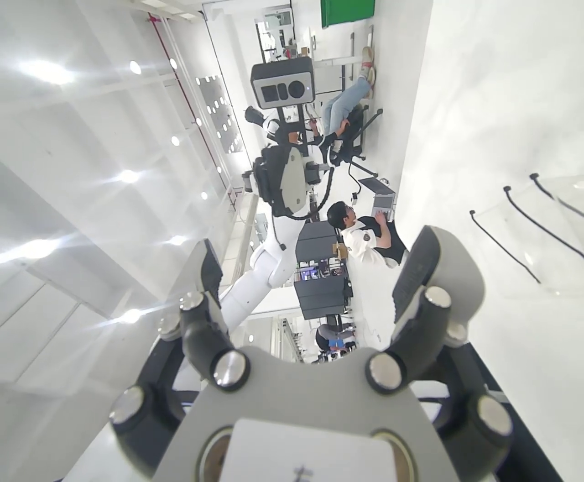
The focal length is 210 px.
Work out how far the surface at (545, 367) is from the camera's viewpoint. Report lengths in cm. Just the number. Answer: 21.9
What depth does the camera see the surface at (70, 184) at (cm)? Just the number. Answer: 309.7
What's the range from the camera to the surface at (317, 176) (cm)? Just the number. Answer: 22.2
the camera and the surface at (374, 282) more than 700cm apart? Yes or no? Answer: no
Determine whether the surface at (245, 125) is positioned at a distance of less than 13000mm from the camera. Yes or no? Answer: yes
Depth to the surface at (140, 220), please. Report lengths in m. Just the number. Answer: 3.975
